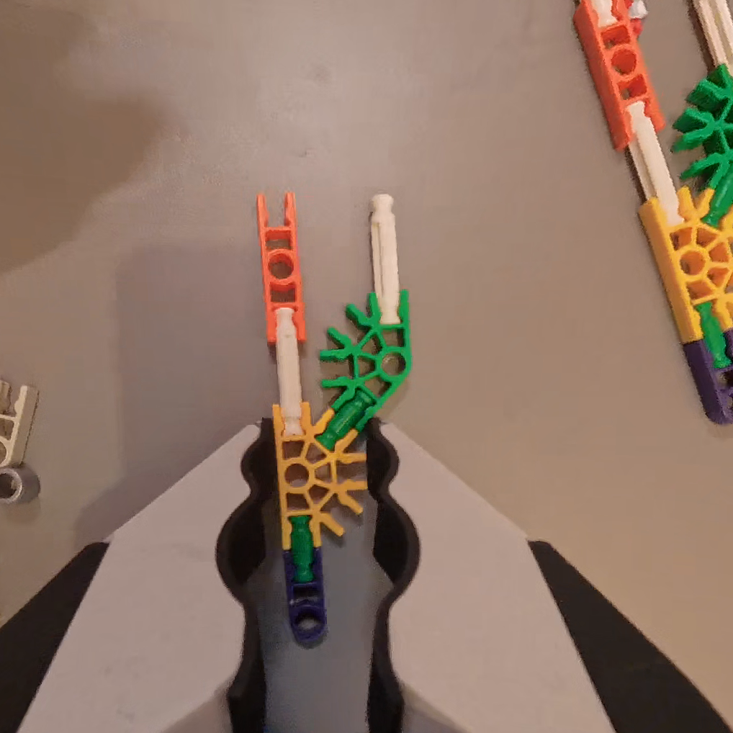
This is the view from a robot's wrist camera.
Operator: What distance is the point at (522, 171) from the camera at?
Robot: 6.8 in
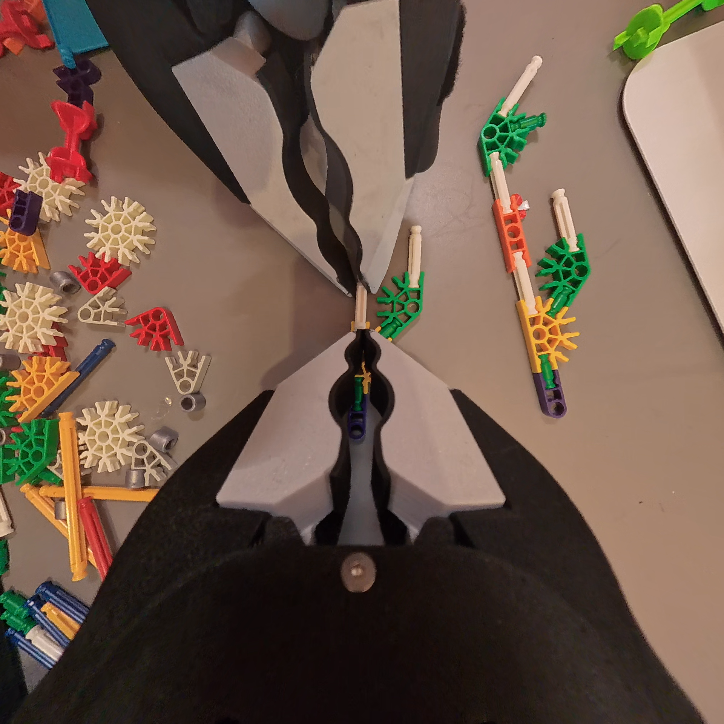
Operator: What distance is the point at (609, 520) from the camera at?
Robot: 6.0 in
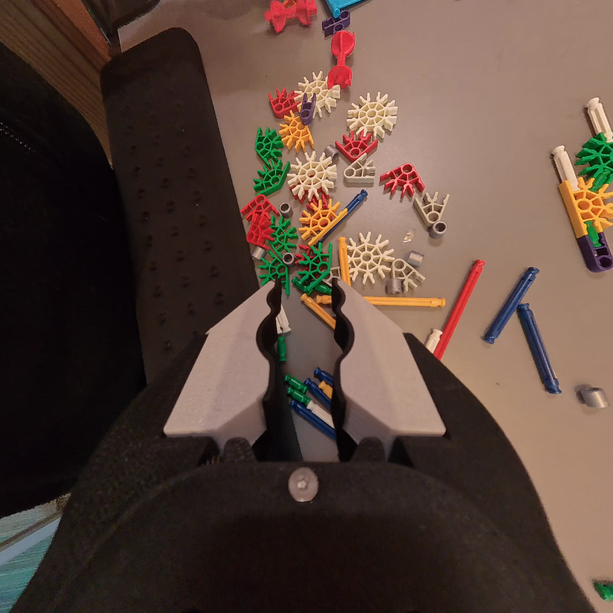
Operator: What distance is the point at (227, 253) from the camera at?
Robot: 7.5 in
